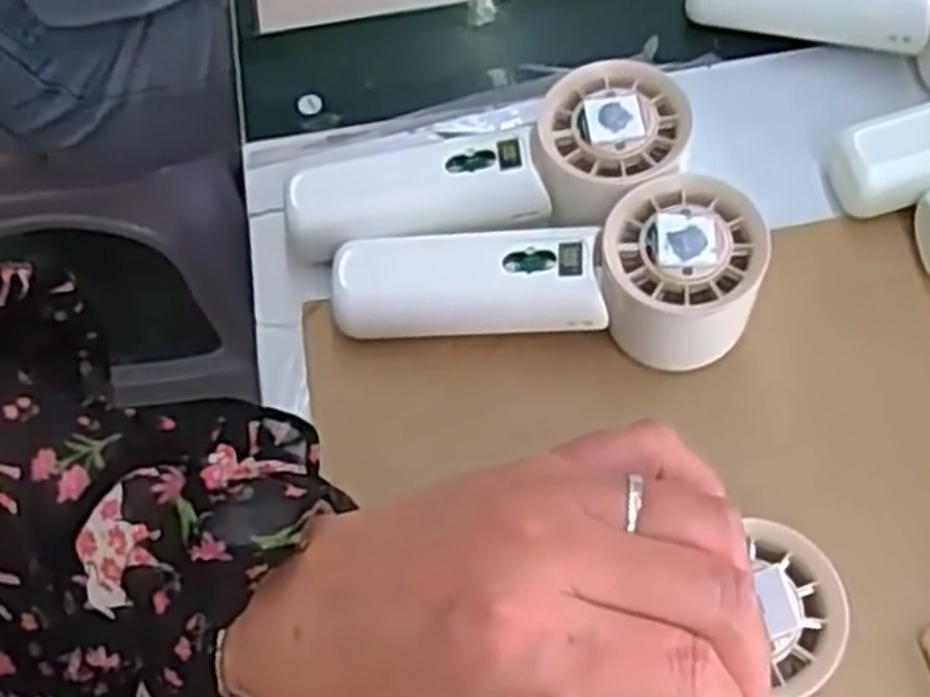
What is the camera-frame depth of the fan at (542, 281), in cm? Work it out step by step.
Edge pixels: (331, 273), (768, 273)
True size parallel to the image plane ≈ 16.3 cm
Size in the image = 768 - 331 = 437 px
Focal length ≈ 990 px
Depth = focal length * true size / size in the image = 990 * 16.3 / 437 = 36.9 cm
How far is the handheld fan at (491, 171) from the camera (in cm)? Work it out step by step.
Edge pixels: (292, 255), (690, 110)
True size parallel to the image plane ≈ 16.6 cm
Size in the image = sqrt((690 - 292)^2 + (255 - 110)^2) = 424 px
Depth = focal length * true size / size in the image = 990 * 16.6 / 424 = 38.8 cm
